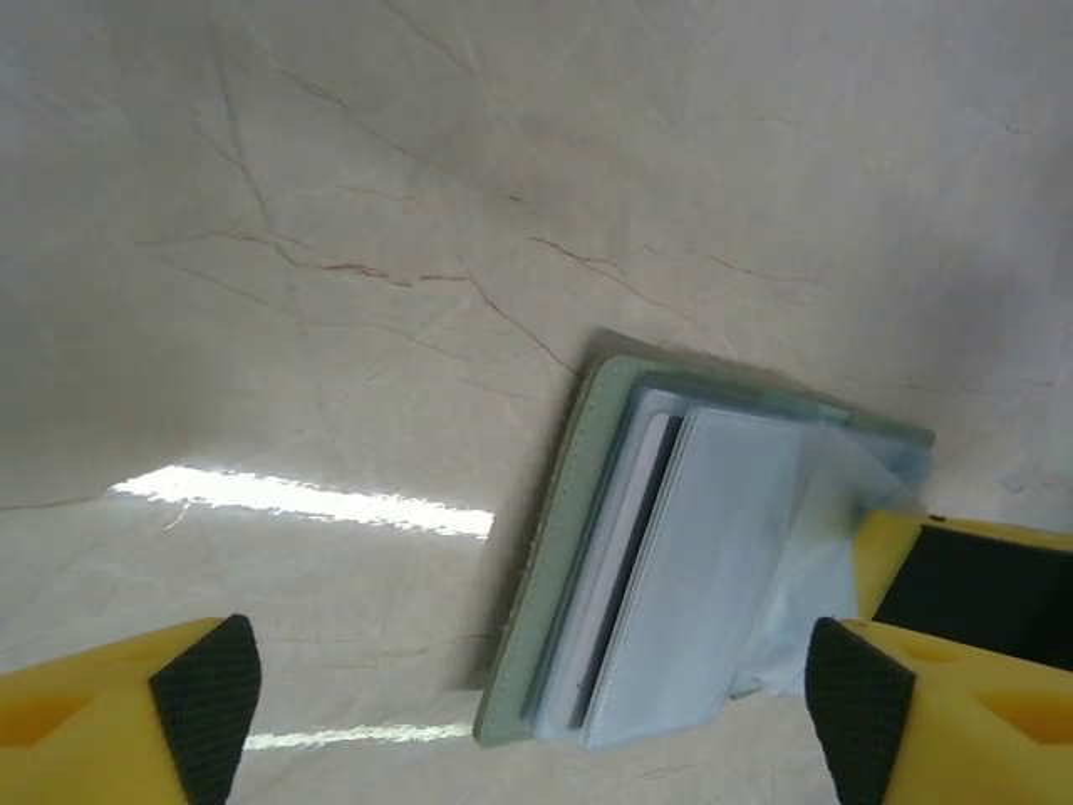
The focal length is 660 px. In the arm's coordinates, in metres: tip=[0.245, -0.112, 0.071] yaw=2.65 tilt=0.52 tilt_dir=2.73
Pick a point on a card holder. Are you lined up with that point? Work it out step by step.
Card holder: pixel (671, 554)
Spot straight below the gripper: (395, 477)
Offset right in the picture ~ 0.062 m
Offset up in the picture ~ -0.030 m
Picture right, in the arm's axes = (cos(yaw), sin(yaw)) = (cos(2.65), sin(2.65)) = (-0.882, 0.472)
Picture up, in the arm's axes = (-sin(yaw), cos(yaw)) = (-0.472, -0.882)
Move = offset right * picture right + offset up * picture up = 0.062 * (-0.882, 0.472) + (-0.030) * (-0.472, -0.882) = (-0.041, 0.056) m
New position = tip + move = (0.245, -0.112) + (-0.041, 0.056) = (0.204, -0.056) m
Distance to move = sqrt((-0.041)**2 + 0.056**2) = 0.069 m
Lined up (within 0.02 m)? 0.069 >= 0.02, so no
